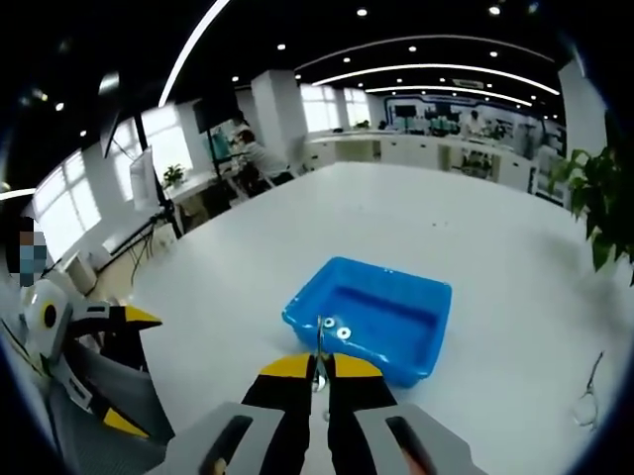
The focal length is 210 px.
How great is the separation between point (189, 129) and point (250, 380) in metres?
4.665

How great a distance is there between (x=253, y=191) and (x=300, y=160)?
1.984 metres

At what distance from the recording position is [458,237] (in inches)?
14.44

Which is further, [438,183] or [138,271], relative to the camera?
[438,183]

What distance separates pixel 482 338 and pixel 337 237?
33.3 cm

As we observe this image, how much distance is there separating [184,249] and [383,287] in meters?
0.553

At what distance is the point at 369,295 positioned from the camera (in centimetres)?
28.2

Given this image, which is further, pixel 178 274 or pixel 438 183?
pixel 438 183

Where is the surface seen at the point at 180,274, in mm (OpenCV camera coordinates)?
(-329, 47, 422)

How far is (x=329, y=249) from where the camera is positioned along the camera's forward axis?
40.6cm

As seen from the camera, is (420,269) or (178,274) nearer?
(420,269)

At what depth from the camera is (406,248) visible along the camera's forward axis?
0.369 m

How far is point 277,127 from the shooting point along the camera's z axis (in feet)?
11.006

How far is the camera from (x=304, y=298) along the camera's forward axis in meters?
0.251

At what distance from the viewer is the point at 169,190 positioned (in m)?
2.224

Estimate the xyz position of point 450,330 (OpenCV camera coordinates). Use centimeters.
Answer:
(16.6, 9.5, 21.6)

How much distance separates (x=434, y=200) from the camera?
20.93 inches

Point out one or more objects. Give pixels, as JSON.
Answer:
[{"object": "tweezers", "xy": [320, 363]}]
